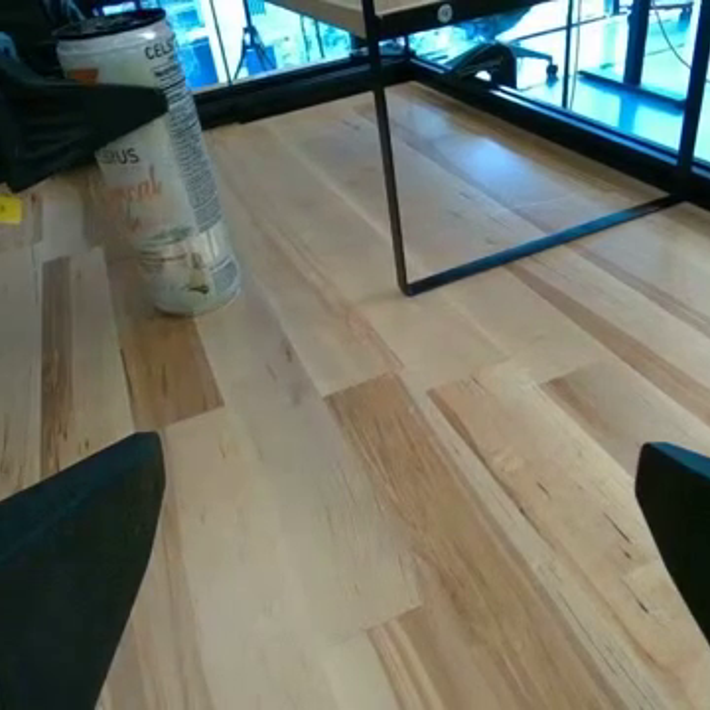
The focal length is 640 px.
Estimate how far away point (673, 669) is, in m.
0.187
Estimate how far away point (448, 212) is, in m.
0.446
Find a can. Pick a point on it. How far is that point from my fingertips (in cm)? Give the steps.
Where the fingertips would meet: at (415, 464), depth ≈ 10.9 cm
Can: at (117, 50), depth ≈ 28.6 cm
Ahead = object depth − fingertip depth = 28.6 − 10.9 = 17.7 cm
Right of the fingertips ≈ -11.7 cm
Down from the fingertips ≈ -15.6 cm
Total distance = √(ahead² + right² + down²) = √(17.7² + (-11.7)² + (-15.6)²) = 26.3 cm
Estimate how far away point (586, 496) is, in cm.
24.1
